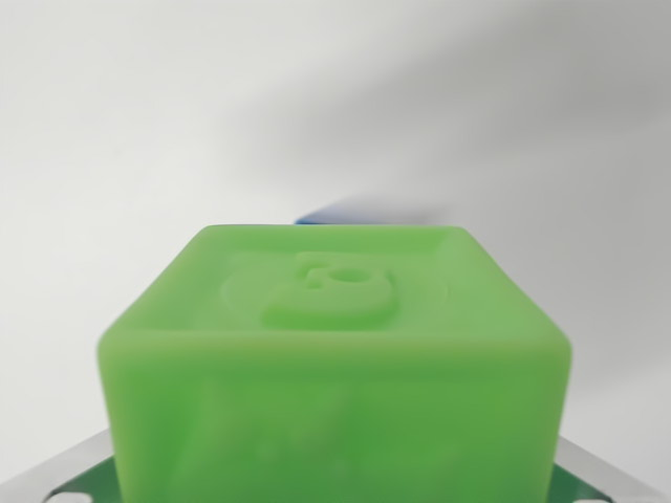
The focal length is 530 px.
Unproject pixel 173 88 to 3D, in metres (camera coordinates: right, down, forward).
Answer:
(-0.088, -0.086, 0.278)

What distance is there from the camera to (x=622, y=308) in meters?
0.31

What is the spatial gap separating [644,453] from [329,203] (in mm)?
257

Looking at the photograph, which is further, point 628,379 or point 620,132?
point 628,379

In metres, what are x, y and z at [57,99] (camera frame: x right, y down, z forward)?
(-0.150, -0.081, 0.280)

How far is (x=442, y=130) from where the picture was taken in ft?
0.93

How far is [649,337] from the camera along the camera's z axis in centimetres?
31.8

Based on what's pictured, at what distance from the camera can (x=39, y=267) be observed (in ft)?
1.01

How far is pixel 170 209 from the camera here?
297 millimetres

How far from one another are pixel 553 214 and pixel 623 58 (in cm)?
8.5

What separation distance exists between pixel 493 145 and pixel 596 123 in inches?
2.12

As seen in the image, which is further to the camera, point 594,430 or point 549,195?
point 594,430

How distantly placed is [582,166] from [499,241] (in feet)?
0.19

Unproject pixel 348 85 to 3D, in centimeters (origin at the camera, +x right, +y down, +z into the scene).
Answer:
(0.3, -8.7, 27.7)

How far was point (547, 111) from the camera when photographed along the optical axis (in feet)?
0.92

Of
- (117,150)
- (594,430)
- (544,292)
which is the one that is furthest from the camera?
(594,430)

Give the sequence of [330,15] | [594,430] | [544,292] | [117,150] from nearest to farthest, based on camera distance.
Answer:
[330,15], [117,150], [544,292], [594,430]

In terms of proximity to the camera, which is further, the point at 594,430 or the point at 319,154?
the point at 594,430

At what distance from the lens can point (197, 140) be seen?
28.6 cm

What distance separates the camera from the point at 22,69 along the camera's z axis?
27.6 cm

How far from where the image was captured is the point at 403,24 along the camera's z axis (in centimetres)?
26.8

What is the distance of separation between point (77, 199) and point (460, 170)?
21.2 cm

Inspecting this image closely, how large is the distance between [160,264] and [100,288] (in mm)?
39
